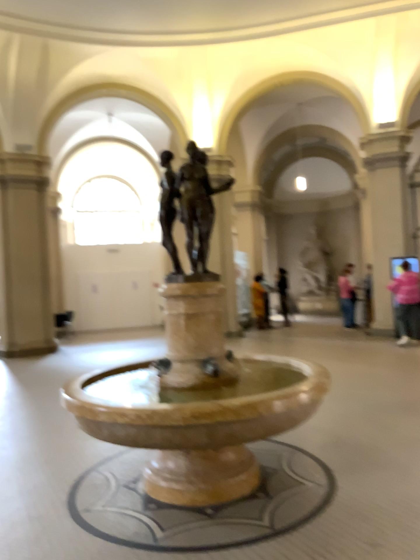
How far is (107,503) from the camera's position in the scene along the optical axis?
128 inches

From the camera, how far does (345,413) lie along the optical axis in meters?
4.85

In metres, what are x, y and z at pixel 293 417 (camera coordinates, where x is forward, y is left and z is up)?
(2.84, -0.49, -0.84)

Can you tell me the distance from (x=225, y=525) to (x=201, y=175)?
2.35 m

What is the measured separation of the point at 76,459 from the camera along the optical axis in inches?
161

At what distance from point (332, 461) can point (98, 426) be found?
1938 mm

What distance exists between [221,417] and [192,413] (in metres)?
0.17

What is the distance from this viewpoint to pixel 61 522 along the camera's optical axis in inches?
120

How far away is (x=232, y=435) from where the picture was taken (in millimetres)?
2721

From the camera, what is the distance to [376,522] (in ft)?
9.26

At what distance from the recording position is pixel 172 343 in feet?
11.4

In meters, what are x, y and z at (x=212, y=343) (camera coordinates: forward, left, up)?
(3.47, -0.01, -0.48)

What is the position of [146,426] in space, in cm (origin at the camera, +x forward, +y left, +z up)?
(271, 37, -85)

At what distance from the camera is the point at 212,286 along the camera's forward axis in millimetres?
3447

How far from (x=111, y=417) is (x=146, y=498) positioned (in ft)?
2.85

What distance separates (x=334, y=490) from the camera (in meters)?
3.25

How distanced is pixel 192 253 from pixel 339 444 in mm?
2117
